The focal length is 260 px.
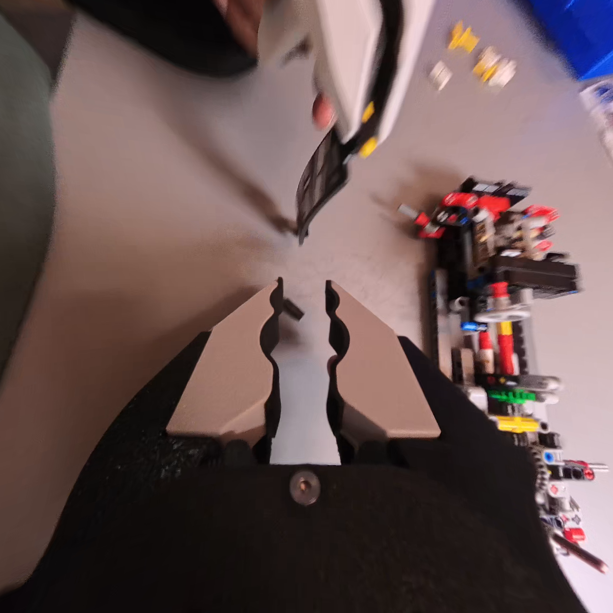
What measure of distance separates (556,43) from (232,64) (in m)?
0.327

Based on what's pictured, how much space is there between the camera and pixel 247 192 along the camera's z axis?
19.1 cm

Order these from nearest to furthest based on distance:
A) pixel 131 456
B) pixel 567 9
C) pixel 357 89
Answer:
pixel 131 456 → pixel 357 89 → pixel 567 9

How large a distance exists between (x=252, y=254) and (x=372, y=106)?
0.114 metres

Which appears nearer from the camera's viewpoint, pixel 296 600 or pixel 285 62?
pixel 296 600

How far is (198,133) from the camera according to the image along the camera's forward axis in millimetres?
196

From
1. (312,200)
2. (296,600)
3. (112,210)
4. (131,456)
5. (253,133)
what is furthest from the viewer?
(253,133)

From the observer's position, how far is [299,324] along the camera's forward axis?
17.5 centimetres

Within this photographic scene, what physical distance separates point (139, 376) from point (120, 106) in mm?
200

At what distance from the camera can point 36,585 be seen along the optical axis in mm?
40

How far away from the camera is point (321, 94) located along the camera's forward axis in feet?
0.416

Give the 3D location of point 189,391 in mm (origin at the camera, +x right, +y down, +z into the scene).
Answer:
(-33, 24, 73)

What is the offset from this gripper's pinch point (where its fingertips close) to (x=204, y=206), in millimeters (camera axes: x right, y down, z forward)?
(-73, -57, 32)

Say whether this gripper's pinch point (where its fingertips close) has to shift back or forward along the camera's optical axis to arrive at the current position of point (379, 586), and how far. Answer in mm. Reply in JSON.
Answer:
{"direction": "back", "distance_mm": 114}

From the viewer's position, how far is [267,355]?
0.088 meters

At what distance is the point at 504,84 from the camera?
0.245 metres

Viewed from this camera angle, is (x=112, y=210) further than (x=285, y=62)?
No

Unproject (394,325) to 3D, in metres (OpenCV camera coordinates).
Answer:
(0.062, 0.014, 0.183)

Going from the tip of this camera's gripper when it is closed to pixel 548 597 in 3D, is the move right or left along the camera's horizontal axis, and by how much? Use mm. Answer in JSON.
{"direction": "right", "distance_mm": 37}

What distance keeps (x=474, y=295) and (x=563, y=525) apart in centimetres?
13.2

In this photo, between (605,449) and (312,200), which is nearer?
(312,200)

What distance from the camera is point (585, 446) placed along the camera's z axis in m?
0.179

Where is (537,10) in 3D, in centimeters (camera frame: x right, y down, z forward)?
(23.8, -30.4, 26.4)

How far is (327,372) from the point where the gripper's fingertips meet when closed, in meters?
0.062

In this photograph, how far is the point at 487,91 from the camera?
9.50 inches

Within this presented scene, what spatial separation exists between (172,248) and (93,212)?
5.8 cm

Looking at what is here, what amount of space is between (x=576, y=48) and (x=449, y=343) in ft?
1.066
